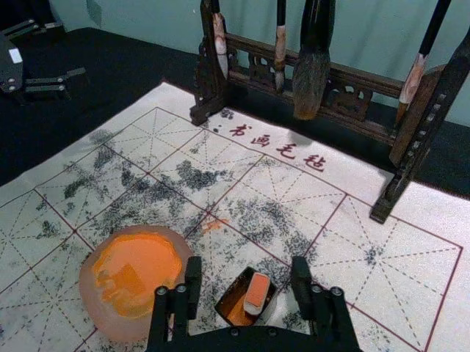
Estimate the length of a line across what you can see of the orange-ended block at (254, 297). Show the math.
True size ~ 2.6 cm
Edges: (250, 314), (262, 274)
Size in the image = sqrt((262 - 250)**2 + (314 - 274)**2) = 42 px
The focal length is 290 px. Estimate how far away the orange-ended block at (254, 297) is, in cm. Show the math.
Distance = focal length * true size / size in the image = 290 * 2.6 / 42 = 18.0 cm
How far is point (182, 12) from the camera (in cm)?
49.8
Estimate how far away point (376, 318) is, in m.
0.209
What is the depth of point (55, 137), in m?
0.409
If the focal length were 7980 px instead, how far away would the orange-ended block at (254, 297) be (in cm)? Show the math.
Distance = focal length * true size / size in the image = 7980 * 2.6 / 42 = 494.0 cm
